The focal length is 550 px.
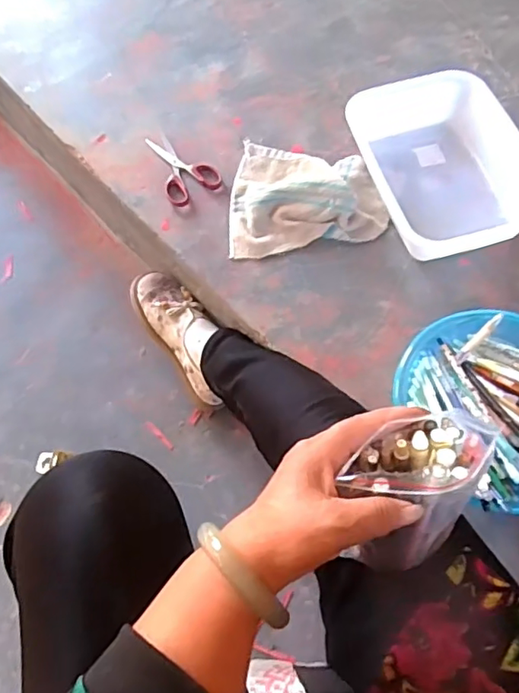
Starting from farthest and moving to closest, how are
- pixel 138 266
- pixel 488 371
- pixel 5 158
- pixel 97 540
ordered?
pixel 5 158
pixel 138 266
pixel 488 371
pixel 97 540

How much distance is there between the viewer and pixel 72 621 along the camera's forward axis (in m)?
0.363

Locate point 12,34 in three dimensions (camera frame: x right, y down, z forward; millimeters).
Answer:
(-454, -573, 1019)

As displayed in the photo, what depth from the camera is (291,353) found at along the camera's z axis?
2.369 ft

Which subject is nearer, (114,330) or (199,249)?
(199,249)

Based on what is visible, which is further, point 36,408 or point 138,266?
point 138,266

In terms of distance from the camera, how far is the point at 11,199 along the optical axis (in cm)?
107.0

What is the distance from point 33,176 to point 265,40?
1.687 ft

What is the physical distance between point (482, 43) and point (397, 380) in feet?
2.263

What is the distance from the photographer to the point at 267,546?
310 mm

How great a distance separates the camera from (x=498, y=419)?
1.967 feet

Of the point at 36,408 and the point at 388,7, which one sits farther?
the point at 388,7

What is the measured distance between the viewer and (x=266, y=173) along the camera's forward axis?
83.9 cm

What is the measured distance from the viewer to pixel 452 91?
81.6cm

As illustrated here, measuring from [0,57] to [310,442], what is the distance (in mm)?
988

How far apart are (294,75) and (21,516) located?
82.5cm

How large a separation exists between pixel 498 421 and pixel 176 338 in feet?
1.508

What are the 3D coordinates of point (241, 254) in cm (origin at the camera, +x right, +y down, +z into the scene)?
(-2.6, -13.1, 79.1)

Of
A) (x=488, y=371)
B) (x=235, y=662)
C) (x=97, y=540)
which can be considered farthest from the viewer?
(x=488, y=371)

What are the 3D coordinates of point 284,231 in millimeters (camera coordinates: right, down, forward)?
(36, -165, 797)

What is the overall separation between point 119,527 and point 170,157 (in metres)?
0.634

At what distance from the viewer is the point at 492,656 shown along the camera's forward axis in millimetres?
392

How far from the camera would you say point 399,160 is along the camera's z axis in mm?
836
